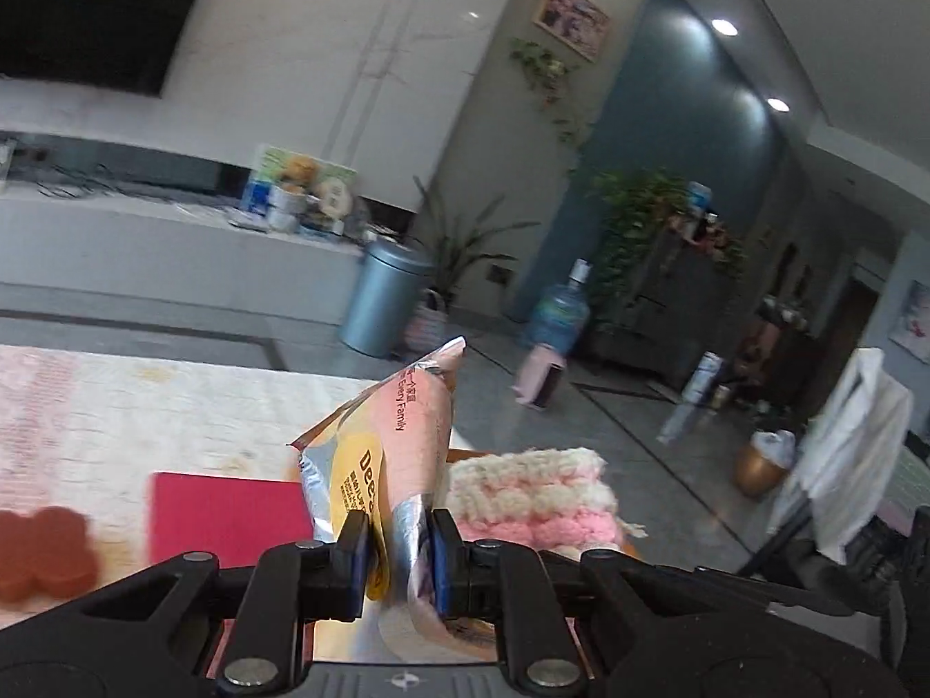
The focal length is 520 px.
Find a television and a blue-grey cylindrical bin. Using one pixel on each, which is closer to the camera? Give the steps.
Television: at (77, 10), depth ≈ 103.8 cm
Blue-grey cylindrical bin: at (395, 275), depth ≈ 176.3 cm
Compare the depths: 103.8 < 176.3
Answer: television
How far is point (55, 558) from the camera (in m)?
0.290
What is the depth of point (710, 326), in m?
3.189
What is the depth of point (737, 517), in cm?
198.7
